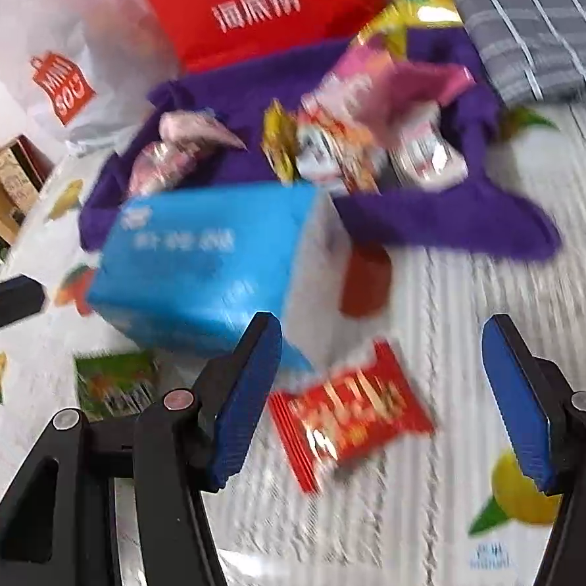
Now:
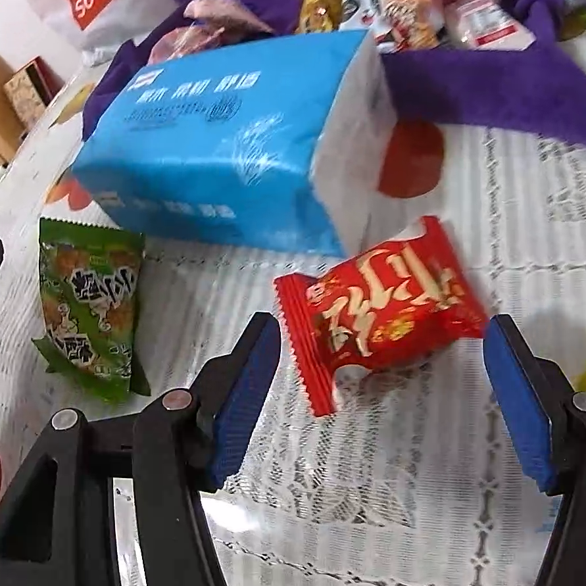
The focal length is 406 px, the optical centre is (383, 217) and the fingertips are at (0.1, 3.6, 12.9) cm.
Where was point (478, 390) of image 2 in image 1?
[421, 470]
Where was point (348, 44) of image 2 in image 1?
[303, 206]
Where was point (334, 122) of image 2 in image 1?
[296, 281]
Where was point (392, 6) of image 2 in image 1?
[339, 151]
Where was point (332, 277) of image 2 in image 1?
[307, 395]
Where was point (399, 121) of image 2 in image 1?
[353, 245]
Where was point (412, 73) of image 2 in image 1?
[361, 211]
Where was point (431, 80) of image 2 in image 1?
[377, 216]
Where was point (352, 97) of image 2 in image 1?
[310, 250]
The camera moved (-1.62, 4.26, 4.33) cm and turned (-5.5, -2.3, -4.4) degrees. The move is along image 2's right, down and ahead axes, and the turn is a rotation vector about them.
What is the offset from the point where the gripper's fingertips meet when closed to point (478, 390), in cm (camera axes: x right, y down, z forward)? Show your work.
In image 1: (421, 470)
Lens distortion: too large to triangulate
Estimated depth ≈ 12.5 cm
Right of the camera ≈ 3.2 cm
Down from the camera ≈ 5.8 cm
From the fingertips = (right, down, depth) - fingertips = (3.2, 5.8, 12.5) - (0.1, 3.6, 12.9) = (3.1, 2.2, -0.4) cm
Would closing now pinch that exact spot? no
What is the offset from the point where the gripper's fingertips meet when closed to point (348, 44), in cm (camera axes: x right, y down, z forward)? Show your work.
In image 1: (303, 206)
Lens distortion: too large to triangulate
Estimated depth ≈ 15.8 cm
Right of the camera ≈ -1.5 cm
Down from the camera ≈ -7.2 cm
From the fingertips = (right, down, depth) - fingertips = (-1.5, -7.2, 15.8) - (0.1, 3.6, 12.9) = (-1.6, -10.8, 2.9) cm
Would closing now pinch that exact spot? no
